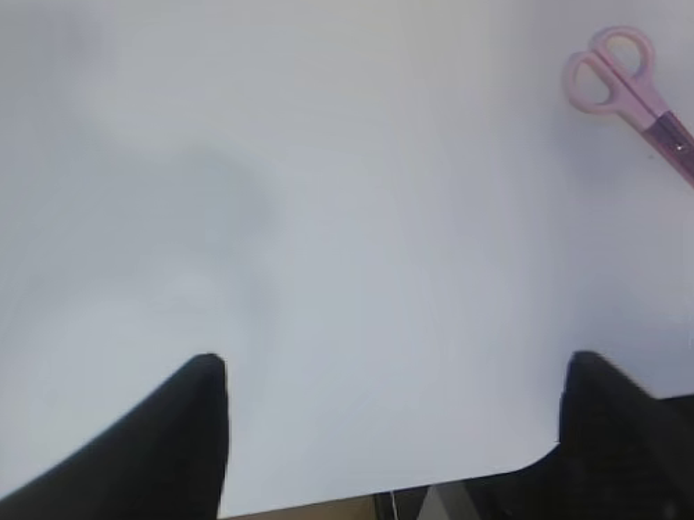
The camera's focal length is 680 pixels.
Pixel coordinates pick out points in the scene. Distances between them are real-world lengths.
distance between the spot at pixel x=553, y=283 and the spot at pixel x=131, y=458 - 305mm.
distance from the spot at pixel x=224, y=251 to the spot at pixel x=138, y=386 - 80mm.
range to the spot at pixel x=131, y=458 - 87mm.
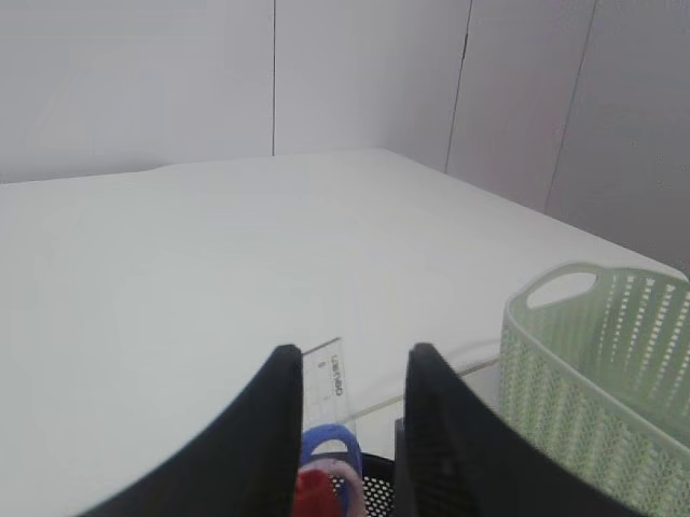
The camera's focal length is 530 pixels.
distance between the spot at pixel x=527, y=400 and the spot at pixel x=541, y=88 - 1023mm.
distance from the spot at pixel x=520, y=122 to the spot at pixel x=31, y=301 - 1031mm.
range to the spot at pixel x=2, y=438 - 317mm.
